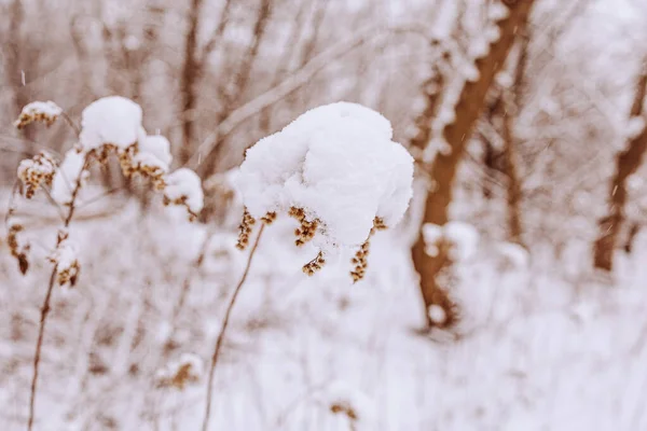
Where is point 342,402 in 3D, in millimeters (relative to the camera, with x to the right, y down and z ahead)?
(81, 804, 1816)

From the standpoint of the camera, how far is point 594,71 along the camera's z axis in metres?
8.82

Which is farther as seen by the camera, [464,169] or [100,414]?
[464,169]

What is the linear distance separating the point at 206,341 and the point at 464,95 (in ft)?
10.1

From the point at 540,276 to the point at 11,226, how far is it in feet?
22.4

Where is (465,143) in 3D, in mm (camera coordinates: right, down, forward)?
(1330, -672, 3965)

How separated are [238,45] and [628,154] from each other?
6140 mm

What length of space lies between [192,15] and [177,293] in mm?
3874

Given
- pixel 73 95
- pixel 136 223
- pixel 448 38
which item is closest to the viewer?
pixel 448 38

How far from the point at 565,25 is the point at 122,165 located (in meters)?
8.14

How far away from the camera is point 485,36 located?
11.8 ft

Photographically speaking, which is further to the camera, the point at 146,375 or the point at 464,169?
the point at 464,169

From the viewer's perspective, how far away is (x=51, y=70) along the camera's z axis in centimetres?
1077

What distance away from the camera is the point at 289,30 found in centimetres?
742

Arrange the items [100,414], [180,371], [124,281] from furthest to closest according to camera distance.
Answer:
[124,281]
[100,414]
[180,371]

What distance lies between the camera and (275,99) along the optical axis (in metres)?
2.56

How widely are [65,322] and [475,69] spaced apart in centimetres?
452

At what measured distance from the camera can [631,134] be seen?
586 cm

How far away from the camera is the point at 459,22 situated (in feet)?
17.2

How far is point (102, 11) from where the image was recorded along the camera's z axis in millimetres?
7090

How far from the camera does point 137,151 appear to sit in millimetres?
1547

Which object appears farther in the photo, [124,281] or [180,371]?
[124,281]

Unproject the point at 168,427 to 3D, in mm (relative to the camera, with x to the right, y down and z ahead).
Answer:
(-1043, 1428, 2850)
